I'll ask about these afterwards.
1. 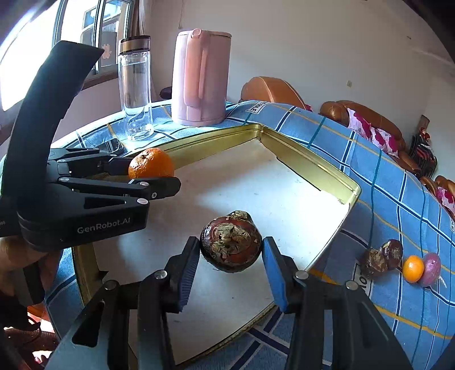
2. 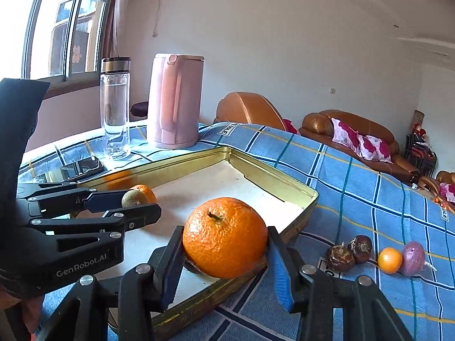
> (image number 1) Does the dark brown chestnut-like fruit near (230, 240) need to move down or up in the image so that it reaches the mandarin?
Up.
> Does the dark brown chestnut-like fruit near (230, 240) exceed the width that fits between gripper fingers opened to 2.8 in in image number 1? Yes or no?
No.
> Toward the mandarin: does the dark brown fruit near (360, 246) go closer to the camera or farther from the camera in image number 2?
Closer.
